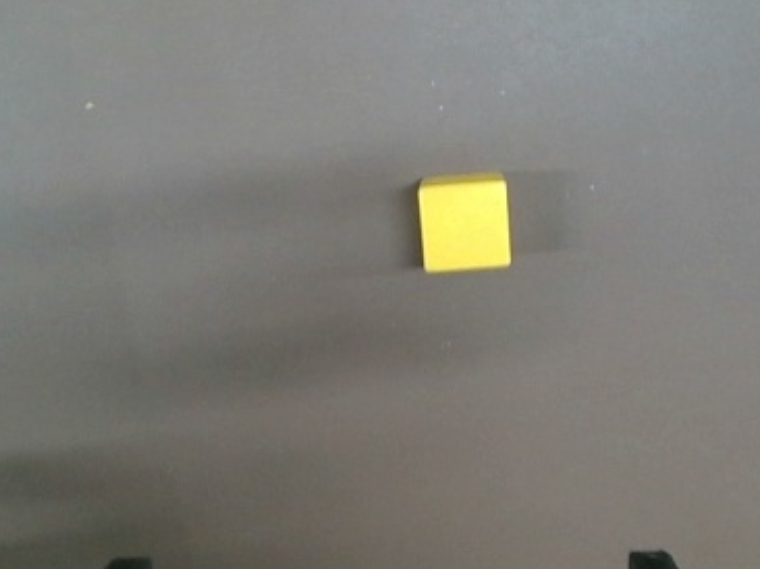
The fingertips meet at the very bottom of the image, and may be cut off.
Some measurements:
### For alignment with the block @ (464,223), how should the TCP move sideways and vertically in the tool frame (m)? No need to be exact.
right by 0.02; up by 0.05

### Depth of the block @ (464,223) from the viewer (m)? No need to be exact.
0.47

